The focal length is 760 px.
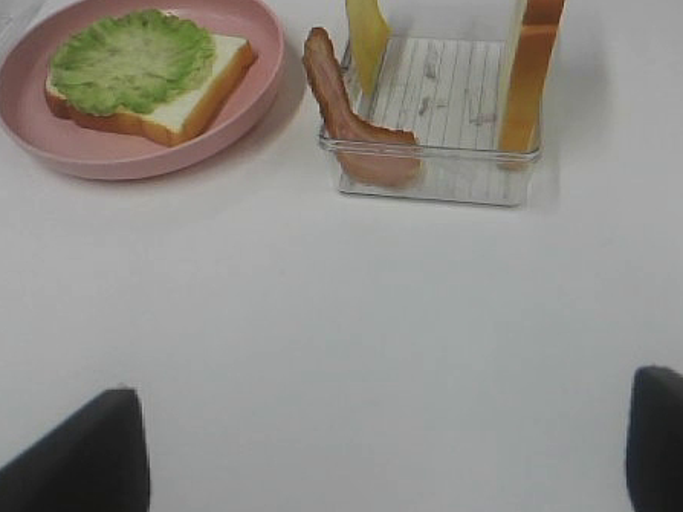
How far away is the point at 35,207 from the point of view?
1.660 feet

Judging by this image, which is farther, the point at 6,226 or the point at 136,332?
the point at 6,226

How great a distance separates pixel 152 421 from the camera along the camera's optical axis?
401mm

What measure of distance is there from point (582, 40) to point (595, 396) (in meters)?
0.30

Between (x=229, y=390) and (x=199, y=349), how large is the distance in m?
0.03

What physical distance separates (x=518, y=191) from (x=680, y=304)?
0.368 ft

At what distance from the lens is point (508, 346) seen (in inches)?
16.10

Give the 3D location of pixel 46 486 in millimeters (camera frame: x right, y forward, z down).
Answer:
(-34, 90, 26)

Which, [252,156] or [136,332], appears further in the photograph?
[252,156]

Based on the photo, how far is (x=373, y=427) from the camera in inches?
15.22

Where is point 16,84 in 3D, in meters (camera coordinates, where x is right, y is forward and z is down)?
(-0.233, 0.558, -0.123)

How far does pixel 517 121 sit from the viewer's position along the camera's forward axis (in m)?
0.45

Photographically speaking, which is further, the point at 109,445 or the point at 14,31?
the point at 14,31

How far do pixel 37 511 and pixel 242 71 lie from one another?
0.50m

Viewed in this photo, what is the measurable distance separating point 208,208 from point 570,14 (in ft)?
1.07

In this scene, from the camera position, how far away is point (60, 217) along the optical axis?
498 millimetres

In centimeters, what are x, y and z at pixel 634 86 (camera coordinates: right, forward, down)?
(20.8, 53.3, -12.0)

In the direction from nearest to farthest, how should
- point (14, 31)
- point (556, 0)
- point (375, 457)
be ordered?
point (375, 457)
point (556, 0)
point (14, 31)

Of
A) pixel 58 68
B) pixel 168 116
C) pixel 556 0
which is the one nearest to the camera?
pixel 556 0

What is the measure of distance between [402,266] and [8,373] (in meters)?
0.22

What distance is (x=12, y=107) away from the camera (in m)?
0.54

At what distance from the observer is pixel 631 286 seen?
0.43 metres

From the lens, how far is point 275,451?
38.4cm
